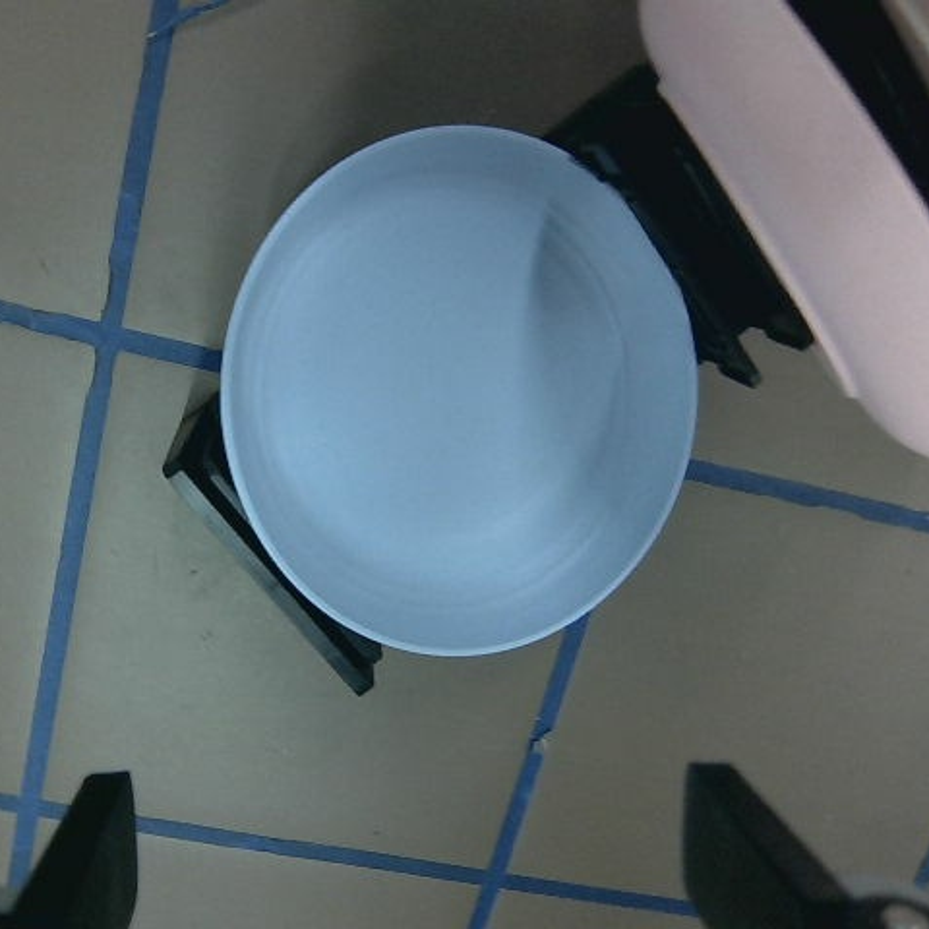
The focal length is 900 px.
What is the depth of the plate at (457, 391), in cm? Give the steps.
Real span ≈ 19.9 cm
Opposite edges: (321, 179), (591, 606)
Span in the image = sqrt((591 - 321)^2 + (606 - 179)^2) = 505 px
Depth = focal length * real span / span in the image = 900 * 19.9 / 505 = 35.5 cm
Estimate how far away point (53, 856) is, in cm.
11.9
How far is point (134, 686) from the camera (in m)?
0.429
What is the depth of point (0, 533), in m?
0.403
